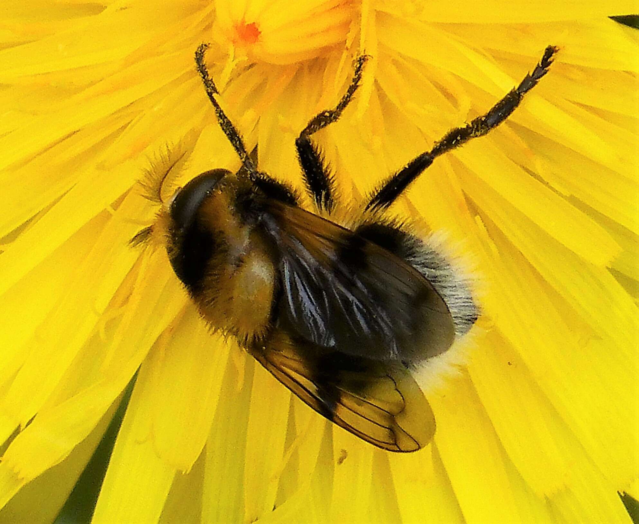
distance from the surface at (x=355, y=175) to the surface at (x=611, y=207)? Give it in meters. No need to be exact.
0.01 metres
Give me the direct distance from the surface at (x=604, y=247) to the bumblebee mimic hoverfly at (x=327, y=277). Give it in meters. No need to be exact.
0.01 metres
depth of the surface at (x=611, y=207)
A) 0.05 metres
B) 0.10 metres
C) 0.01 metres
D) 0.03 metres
A
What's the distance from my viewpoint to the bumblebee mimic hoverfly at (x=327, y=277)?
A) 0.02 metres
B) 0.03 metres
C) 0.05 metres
C
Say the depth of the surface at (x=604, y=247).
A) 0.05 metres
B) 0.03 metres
A
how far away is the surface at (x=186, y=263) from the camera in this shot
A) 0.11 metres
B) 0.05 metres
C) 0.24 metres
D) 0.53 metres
B
